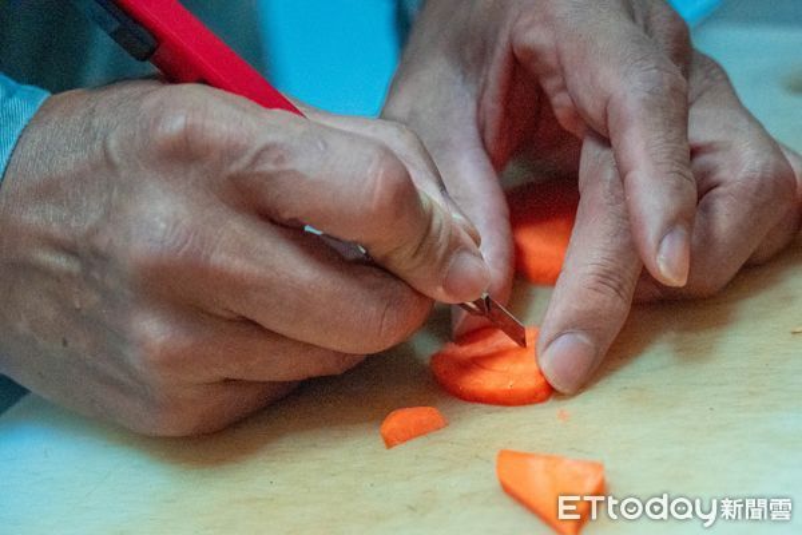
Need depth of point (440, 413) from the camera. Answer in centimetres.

Point (440, 413) sits about 29.2 centimetres away.

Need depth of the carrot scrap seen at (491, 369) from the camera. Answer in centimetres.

The carrot scrap seen at (491, 369) sits about 30.3 centimetres away.

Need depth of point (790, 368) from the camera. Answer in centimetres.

Point (790, 368) sits about 28.4 centimetres away.

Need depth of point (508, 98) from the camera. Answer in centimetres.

Point (508, 98) sits about 39.7 centimetres away.

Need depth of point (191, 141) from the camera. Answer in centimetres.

Point (191, 141) sits about 27.5 centimetres away.

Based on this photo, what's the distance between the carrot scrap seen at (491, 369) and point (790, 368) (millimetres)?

That's roughly 65 millimetres.

